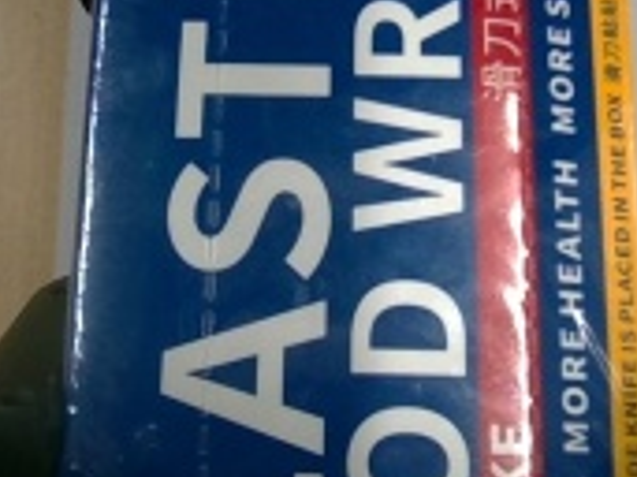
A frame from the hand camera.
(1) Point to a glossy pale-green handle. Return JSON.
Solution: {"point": null}
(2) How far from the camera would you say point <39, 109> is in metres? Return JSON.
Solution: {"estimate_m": 0.177}
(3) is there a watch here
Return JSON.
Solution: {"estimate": false}
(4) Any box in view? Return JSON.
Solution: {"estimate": true}
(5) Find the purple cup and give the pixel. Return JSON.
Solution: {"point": null}
